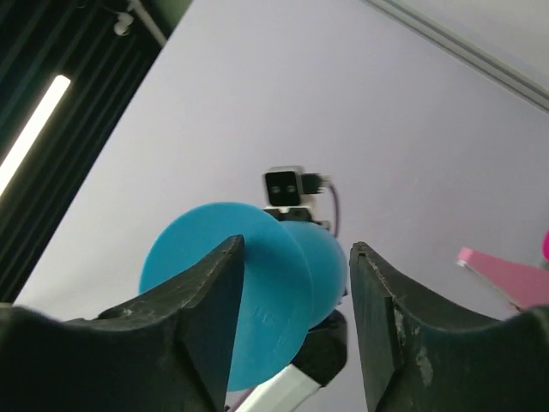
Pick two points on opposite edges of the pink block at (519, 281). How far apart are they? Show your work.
True span: about 6.8 cm
Edges: (513, 303), (524, 264)
Span in the image = sqrt((524 - 513)^2 + (303 - 264)^2) = 41 px
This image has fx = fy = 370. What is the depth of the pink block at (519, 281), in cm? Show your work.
Depth = focal length * true span / span in the image = 370 * 6.8 / 41 = 61.4 cm
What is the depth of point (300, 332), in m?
0.152
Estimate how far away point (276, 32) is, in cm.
81.1
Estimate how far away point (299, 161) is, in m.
0.811
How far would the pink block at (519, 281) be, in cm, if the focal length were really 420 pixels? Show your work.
Depth = focal length * true span / span in the image = 420 * 6.8 / 41 = 69.7 cm
